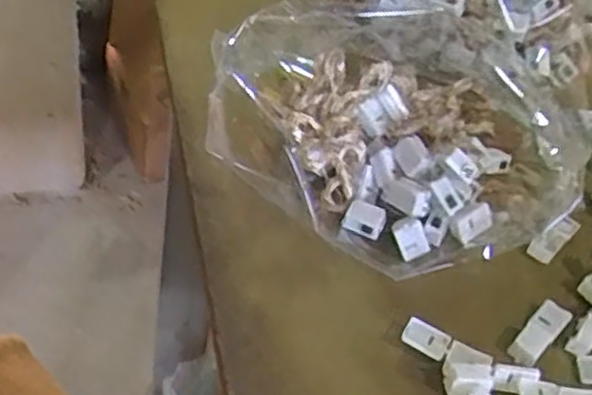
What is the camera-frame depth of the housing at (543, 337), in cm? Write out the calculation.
Opposite edges: (561, 306), (515, 362)
Physical size across the view ≈ 4.6 cm
Size in pixels = √((561 - 515)² + (362 - 306)²) = 72 px
Focal length ≈ 710 px
Distance from the camera = focal length · physical size / size in pixels = 710 · 4.6 / 72 = 45.4 cm
